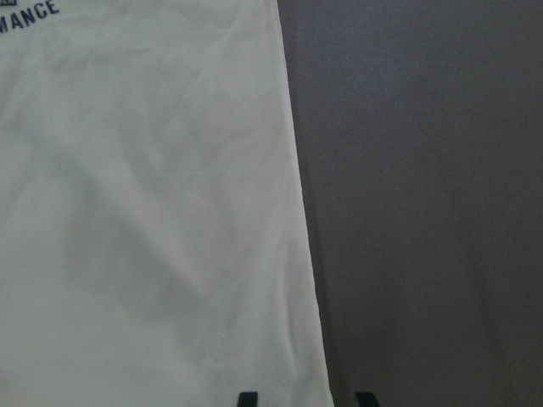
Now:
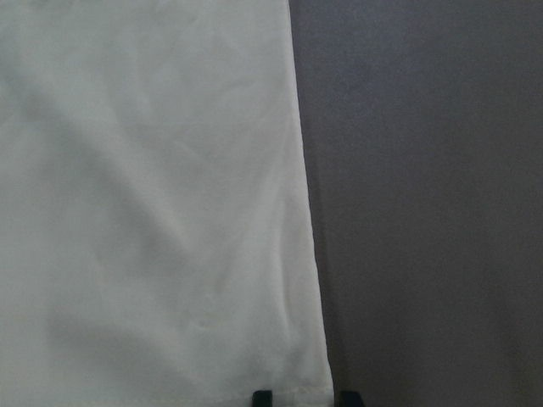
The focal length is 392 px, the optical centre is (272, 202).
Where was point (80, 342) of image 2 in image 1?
[109, 380]
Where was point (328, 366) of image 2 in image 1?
[331, 396]
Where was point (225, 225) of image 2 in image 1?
[233, 268]
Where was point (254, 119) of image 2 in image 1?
[256, 166]
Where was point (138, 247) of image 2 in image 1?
[156, 291]
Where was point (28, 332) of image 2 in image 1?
[64, 372]
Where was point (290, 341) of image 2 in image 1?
[296, 374]
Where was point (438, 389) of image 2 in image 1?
out of view
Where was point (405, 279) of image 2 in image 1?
[400, 313]
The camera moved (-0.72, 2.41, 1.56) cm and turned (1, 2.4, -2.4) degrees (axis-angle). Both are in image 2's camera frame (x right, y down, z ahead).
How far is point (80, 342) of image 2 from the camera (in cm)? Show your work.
Match in image 1: (109, 380)
Lens distortion: small
With the camera's turn undone = (109, 380) rotated by (-1, -2.4, 2.4) degrees = (80, 384)
Disparity in y = 384 − 342 = 42 px
Pixels from centre = 384 − 202 = 182 px
Depth = (focal length × move down − pixels from centre × move ahead) ÷ disparity = (392 × 2.41 − 182 × 1.56) ÷ 42 = (944.72 − 283.92) ÷ 42 = 660.8 ÷ 42 = 15.7 cm
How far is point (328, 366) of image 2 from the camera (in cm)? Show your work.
Match in image 1: (331, 396)
Lens distortion: small
With the camera's turn undone = (331, 396) rotated by (-1, -2.4, 2.4) degrees = (306, 406)
Disparity in y = 406 − 366 = 40 px
Pixels from centre = 406 − 202 = 204 px
Depth = (focal length × move down − pixels from centre × move ahead) ÷ disparity = (392 × 2.41 − 204 × 1.56) ÷ 40 = (944.72 − 318.24) ÷ 40 = 626.48 ÷ 40 = 15.7 cm
